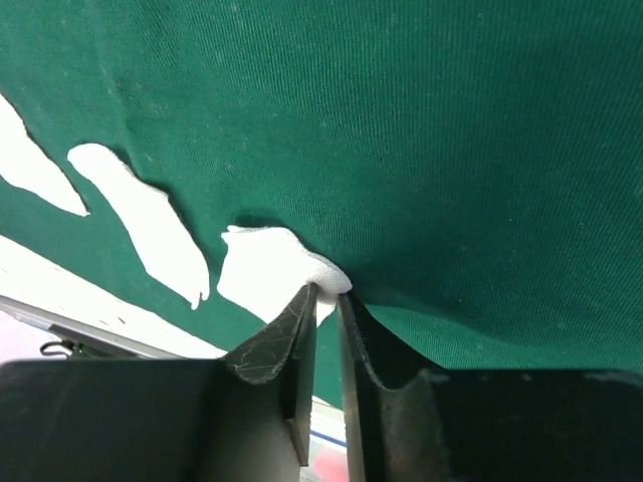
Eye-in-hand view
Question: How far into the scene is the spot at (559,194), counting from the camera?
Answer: 79 millimeters or so.

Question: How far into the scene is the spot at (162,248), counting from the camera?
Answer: 172 millimeters or so.

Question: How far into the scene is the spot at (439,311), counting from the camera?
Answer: 129 millimeters or so.

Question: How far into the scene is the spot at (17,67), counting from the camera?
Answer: 121 millimeters or so.

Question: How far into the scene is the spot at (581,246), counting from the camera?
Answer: 86 millimeters or so.

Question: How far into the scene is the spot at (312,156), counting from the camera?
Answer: 98 millimeters or so.

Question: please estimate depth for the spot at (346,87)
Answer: Depth: 80 millimeters.

